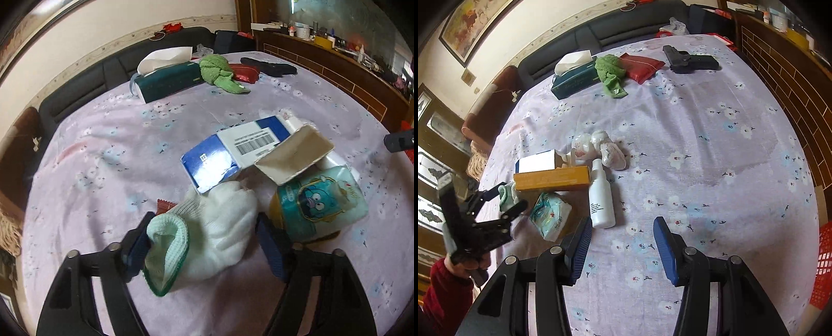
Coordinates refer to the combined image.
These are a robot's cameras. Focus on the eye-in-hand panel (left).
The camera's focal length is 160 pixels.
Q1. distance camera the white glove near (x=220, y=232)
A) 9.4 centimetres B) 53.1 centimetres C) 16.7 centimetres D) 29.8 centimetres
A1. A)

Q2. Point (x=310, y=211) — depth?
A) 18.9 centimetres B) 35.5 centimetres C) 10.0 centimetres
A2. C)

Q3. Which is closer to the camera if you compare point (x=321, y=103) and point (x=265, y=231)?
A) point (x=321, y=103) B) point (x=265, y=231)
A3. B)

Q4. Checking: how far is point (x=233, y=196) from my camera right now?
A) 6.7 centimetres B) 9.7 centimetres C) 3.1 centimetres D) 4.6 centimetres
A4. B)

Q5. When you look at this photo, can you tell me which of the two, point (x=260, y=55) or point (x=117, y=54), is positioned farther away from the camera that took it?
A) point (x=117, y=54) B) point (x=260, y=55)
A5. A)

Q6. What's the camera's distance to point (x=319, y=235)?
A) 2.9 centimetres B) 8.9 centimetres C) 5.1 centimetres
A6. B)

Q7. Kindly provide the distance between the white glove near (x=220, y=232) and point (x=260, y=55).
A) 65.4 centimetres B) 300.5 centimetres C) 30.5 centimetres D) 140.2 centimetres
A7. A)

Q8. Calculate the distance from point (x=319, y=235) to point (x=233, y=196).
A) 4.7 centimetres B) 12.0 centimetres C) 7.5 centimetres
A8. C)

